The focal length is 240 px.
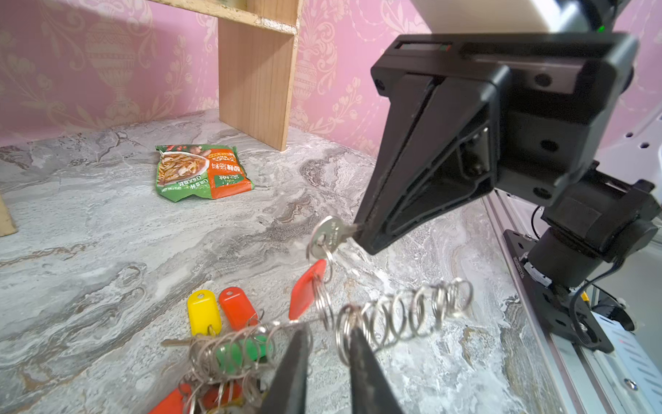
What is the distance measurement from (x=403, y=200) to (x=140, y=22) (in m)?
0.613

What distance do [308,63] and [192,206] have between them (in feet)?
1.675

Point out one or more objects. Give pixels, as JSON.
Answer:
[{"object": "red-tagged key", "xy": [325, 238]}, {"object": "keyring", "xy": [398, 315]}]

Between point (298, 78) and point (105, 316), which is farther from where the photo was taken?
point (298, 78)

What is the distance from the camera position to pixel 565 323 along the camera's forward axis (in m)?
0.289

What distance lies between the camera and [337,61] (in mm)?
631

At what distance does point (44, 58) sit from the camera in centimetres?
35.8

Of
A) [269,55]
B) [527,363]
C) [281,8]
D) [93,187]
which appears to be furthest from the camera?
[269,55]

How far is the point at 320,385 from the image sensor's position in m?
0.190

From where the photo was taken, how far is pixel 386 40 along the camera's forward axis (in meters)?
0.578

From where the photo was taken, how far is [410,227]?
0.130m

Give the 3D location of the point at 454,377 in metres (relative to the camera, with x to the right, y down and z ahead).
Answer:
(0.108, 0.139, 0.219)

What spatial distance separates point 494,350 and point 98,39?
0.706 meters

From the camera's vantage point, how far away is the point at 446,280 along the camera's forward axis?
31.7 centimetres

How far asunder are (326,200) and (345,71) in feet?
1.303

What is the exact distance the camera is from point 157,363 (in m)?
0.178

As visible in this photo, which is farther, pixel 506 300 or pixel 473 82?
pixel 506 300

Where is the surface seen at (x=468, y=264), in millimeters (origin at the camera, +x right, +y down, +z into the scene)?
(194, 76, 352)
